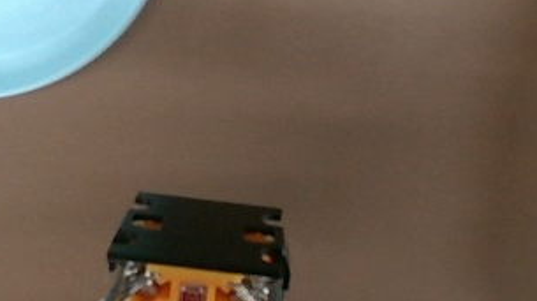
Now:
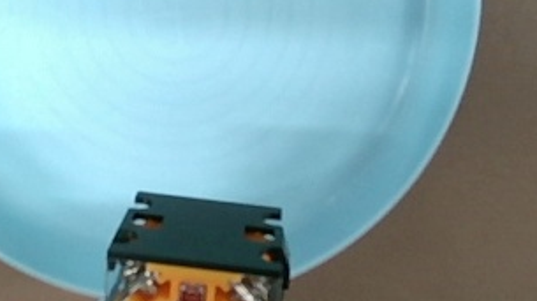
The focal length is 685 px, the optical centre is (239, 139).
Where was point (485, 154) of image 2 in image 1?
[198, 20]
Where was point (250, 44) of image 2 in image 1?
out of view
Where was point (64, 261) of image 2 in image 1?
out of view
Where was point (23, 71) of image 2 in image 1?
out of view
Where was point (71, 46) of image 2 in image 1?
out of view
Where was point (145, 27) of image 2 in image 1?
out of view
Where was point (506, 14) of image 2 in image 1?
out of view
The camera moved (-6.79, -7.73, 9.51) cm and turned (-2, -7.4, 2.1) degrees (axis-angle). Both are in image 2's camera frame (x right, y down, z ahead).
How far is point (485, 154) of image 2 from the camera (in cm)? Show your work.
In image 1: (198, 20)
Lens distortion: small
Corrected for the turn = (198, 20) rotated by (2, 7.4, -2.1) degrees = (282, -5)
Shift in x = 282 - 485 = -203 px
Pixels from centre = 282 - 239 = 43 px
Depth = (focal length · move right - pixels from centre · move ahead) / shift = (685 · (-6.79) - 43 · 9.51) / (-203) = (-4651.15 - 408.93) / (-203) = -5060.08 / (-203) = 24.9 cm
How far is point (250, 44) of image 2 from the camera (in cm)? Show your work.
In image 1: out of view, so can't triangulate
Estimated depth ≈ 21.5 cm
